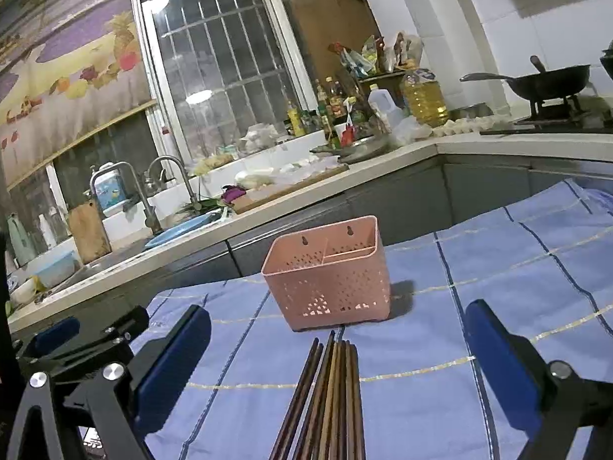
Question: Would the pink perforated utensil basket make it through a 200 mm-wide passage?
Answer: yes

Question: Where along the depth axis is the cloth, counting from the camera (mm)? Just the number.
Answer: 355

